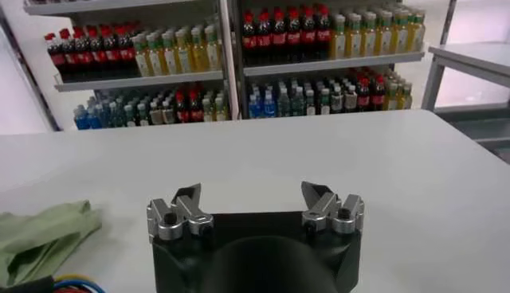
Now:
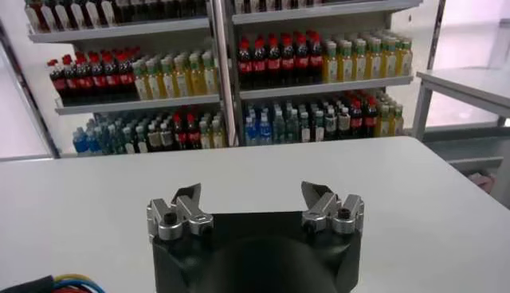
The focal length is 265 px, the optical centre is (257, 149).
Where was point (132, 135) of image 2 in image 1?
[134, 113]
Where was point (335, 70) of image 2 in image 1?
[342, 45]
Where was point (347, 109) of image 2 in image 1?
[353, 87]
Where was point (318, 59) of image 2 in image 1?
[325, 33]
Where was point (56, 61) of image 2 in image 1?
[53, 35]
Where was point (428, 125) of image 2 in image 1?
[437, 105]
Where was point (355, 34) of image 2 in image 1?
[365, 7]
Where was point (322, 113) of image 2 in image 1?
[328, 91]
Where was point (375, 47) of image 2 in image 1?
[386, 21]
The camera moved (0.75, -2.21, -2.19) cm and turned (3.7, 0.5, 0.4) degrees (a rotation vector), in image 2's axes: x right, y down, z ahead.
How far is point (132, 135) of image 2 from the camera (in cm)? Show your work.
Same point in image 1: (134, 113)
Lens distortion: small
With the camera's turn undone = (134, 113) rotated by (-3.7, -0.5, -0.4) degrees = (132, 131)
Shift in y = 131 - 135 = -4 px, too small to triangulate
Depth ≈ 146.6 cm
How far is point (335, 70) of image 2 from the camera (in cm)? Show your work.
Same point in image 1: (342, 45)
Lens distortion: small
With the camera's turn undone = (342, 45) rotated by (-3.7, -0.5, -0.4) degrees = (337, 64)
Shift in y = 64 - 70 = -6 px, too small to triangulate
Depth ≈ 131.5 cm
